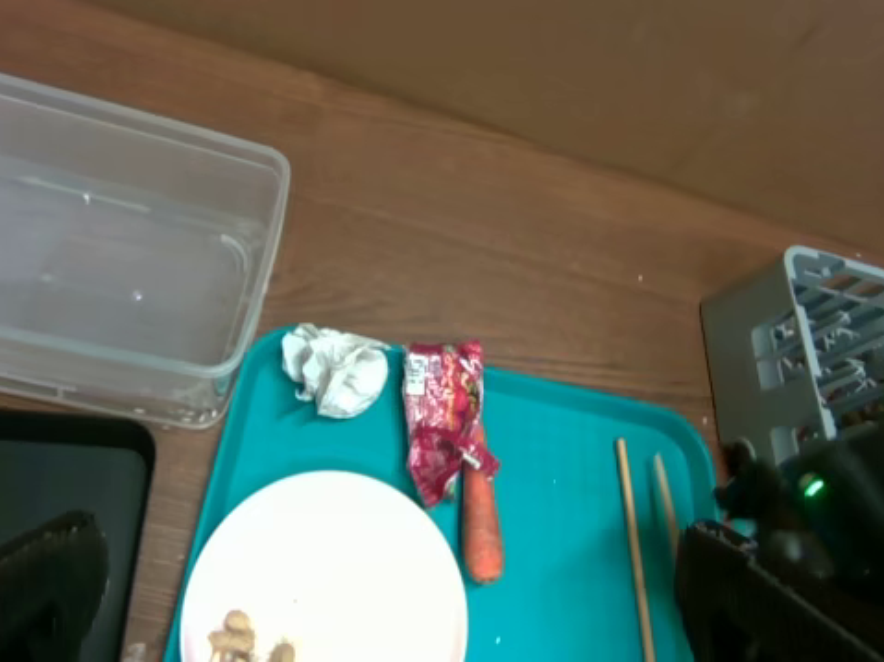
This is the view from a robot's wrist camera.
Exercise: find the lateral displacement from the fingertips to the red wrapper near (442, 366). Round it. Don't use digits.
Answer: Right: four centimetres.
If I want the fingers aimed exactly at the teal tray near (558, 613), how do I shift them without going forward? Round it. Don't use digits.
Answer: Right: twelve centimetres / down: thirty-one centimetres.
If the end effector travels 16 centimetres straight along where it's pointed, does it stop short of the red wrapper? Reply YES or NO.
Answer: YES.
